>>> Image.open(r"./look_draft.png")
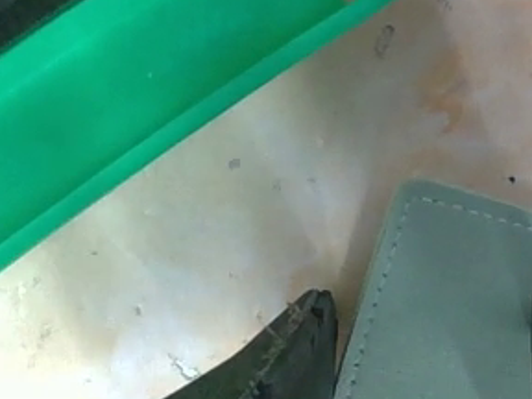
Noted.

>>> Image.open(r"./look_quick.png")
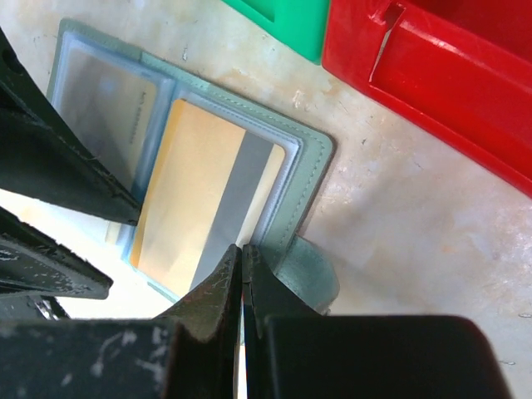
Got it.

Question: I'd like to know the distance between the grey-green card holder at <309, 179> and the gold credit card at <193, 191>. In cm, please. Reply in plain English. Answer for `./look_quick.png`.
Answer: It's about 5.4 cm.

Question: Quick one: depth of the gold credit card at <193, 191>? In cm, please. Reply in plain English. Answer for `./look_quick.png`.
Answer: Somewhere near 16.0 cm.

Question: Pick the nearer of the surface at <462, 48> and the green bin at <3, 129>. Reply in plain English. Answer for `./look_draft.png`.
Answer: Looks like the green bin at <3, 129>.

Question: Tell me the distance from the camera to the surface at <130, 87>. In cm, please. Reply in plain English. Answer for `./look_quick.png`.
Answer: Around 17.1 cm.

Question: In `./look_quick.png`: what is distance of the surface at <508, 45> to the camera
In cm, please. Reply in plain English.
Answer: The surface at <508, 45> sits about 10.6 cm away.

